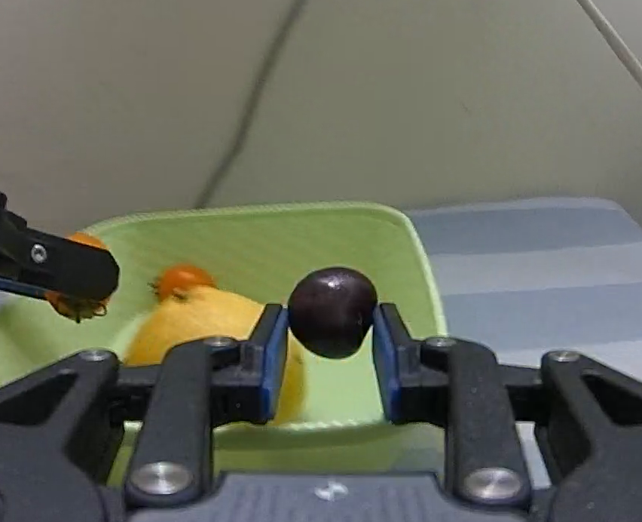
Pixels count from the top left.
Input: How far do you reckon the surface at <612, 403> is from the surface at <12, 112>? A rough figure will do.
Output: 49 centimeters.
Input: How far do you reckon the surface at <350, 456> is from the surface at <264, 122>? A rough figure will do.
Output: 31 centimeters.
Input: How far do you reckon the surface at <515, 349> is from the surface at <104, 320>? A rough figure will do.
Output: 19 centimeters.
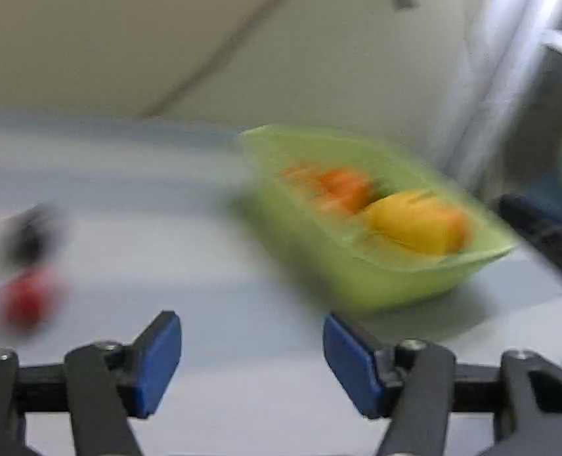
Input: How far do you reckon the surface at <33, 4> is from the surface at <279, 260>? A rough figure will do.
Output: 29 centimeters.
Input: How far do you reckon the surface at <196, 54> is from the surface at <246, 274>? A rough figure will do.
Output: 26 centimeters.
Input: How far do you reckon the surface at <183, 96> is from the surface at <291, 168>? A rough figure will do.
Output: 16 centimeters.
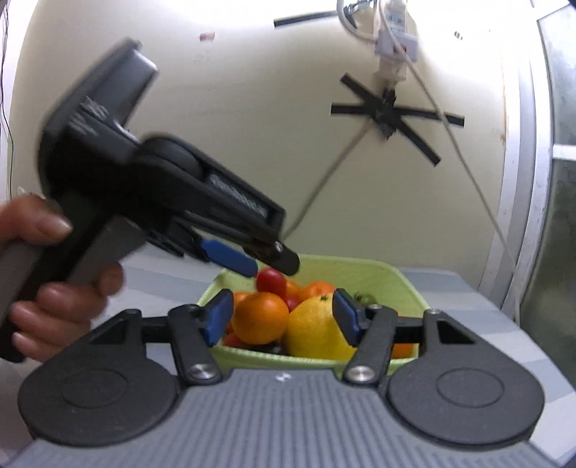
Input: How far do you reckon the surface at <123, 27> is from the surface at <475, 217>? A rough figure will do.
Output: 79 centimeters.
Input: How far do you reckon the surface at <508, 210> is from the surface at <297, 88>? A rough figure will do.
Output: 41 centimeters.
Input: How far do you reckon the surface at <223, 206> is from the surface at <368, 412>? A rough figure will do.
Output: 10 centimeters.
